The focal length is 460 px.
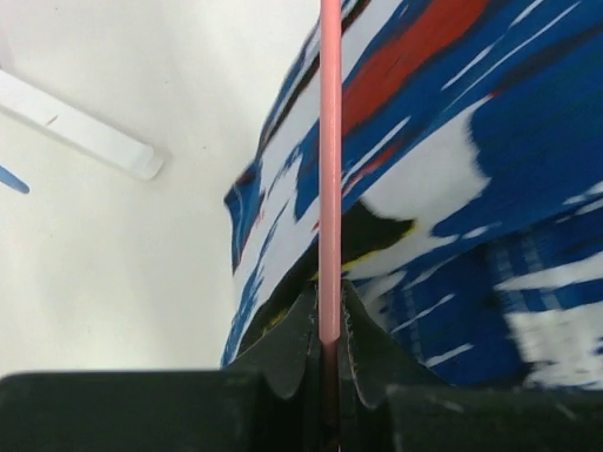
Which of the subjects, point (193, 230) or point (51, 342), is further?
point (193, 230)

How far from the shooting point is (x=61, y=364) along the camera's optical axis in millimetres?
384

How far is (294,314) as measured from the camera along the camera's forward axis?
0.115 meters

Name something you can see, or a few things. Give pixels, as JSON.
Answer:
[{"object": "trousers", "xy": [533, 186]}, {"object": "pink wire hanger", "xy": [329, 128]}]

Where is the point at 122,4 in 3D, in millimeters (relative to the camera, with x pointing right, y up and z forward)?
(-185, 230, 487)

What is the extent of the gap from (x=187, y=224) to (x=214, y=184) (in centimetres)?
4.9

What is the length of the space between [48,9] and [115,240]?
240 millimetres

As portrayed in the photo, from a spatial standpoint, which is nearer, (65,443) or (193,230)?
(65,443)

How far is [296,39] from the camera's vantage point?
0.542 metres

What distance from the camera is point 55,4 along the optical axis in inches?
18.33

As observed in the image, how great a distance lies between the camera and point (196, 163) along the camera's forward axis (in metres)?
0.465

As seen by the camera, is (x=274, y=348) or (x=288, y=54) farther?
(x=288, y=54)

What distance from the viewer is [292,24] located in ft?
1.792

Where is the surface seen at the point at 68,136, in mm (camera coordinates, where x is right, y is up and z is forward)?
(-206, 79, 418)

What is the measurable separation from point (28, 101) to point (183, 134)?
0.440 feet

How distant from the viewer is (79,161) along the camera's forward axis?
432 mm

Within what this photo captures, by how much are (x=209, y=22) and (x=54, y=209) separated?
0.259 metres

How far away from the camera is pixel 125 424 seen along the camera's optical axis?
0.032 m
